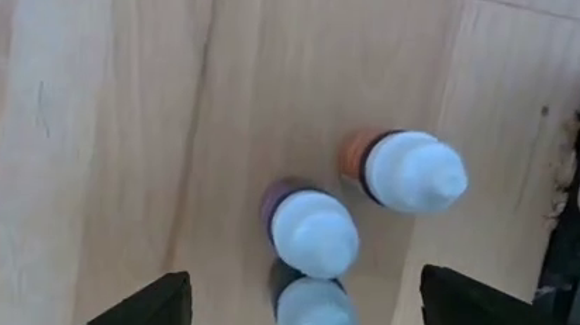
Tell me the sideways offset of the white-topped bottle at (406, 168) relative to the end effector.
Just about 0.019 m to the right.
